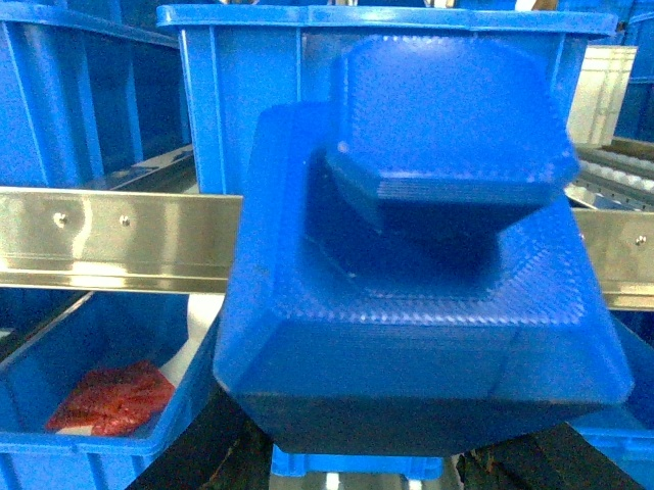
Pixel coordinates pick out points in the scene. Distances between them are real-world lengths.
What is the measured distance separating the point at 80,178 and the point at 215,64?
182 mm

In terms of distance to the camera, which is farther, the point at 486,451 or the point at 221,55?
the point at 221,55

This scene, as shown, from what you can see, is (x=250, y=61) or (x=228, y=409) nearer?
(x=228, y=409)

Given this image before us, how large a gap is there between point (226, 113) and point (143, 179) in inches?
5.50

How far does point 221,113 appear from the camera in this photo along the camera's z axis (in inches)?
13.97

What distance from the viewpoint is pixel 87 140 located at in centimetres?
40.1

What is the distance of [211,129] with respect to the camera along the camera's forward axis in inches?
14.23

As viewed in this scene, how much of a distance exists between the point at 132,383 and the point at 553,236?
98.8cm

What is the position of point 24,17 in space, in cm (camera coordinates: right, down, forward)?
(-24.2, -18.4, 32.1)

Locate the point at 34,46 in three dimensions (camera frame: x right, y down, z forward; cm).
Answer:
(-25.0, -17.3, 34.1)

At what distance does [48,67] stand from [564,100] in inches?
17.52

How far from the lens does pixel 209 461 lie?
0.204 feet

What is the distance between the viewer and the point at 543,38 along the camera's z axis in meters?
0.335

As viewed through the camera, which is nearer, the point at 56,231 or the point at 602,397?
the point at 602,397

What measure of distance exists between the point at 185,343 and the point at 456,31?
0.915 metres

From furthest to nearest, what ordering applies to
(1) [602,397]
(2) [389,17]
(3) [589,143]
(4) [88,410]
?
(3) [589,143]
(4) [88,410]
(2) [389,17]
(1) [602,397]

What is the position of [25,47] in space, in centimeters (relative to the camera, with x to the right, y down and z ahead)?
(-25.5, -17.0, 33.9)

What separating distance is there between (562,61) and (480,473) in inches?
14.57

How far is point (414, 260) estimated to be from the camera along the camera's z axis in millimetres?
60

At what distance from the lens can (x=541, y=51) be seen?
34.4 cm

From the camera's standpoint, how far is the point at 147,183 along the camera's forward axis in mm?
432

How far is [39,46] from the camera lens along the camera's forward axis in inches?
13.45

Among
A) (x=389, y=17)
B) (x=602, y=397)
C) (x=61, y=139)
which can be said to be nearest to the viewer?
(x=602, y=397)
